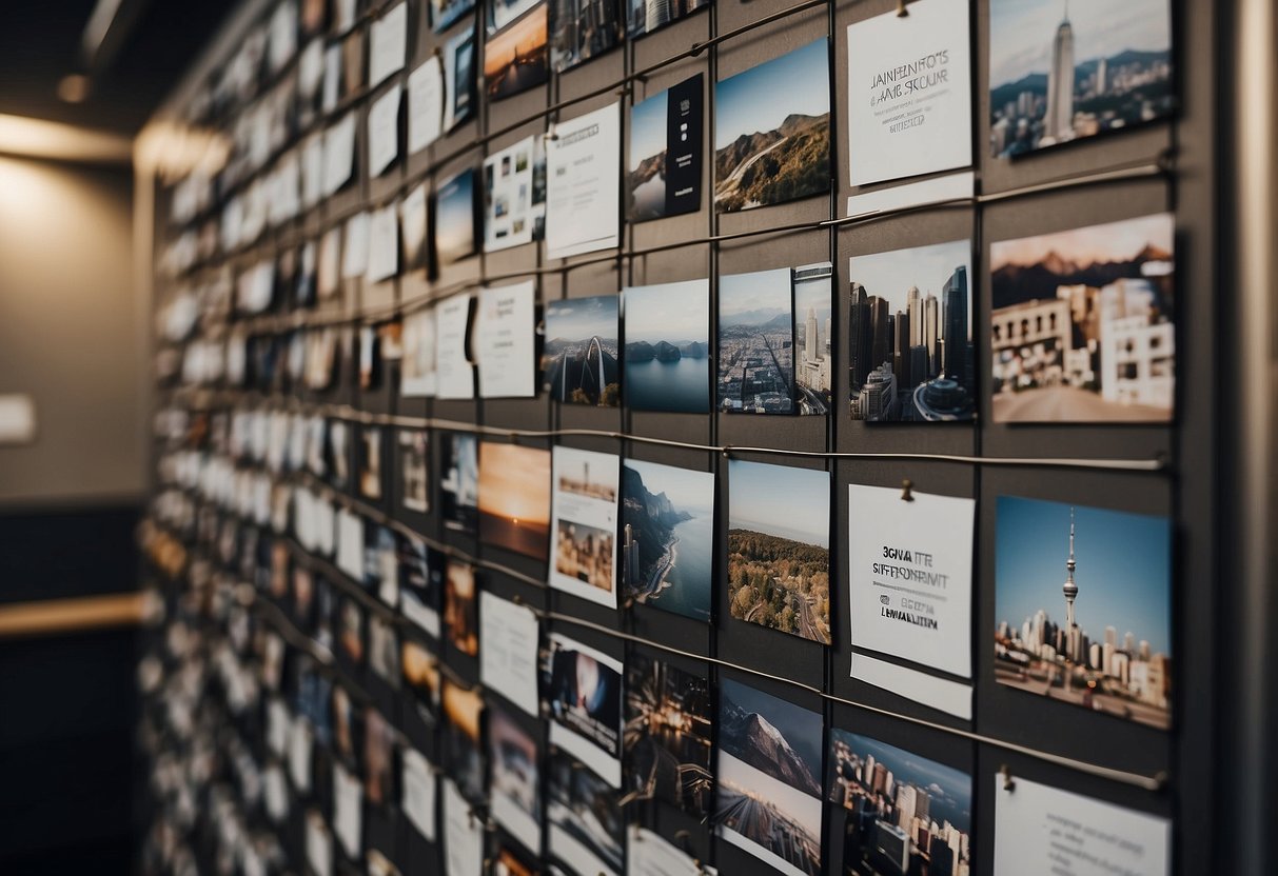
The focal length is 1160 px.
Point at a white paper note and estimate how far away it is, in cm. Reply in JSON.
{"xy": [509, 650], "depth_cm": 131.7}
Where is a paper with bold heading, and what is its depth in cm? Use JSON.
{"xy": [911, 576], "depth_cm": 84.3}
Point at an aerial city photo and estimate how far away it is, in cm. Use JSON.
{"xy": [1084, 608], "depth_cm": 75.2}
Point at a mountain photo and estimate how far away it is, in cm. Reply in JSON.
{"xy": [773, 132], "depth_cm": 92.9}
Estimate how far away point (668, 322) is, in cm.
103.8
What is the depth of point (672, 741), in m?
1.06
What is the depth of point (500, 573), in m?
1.34
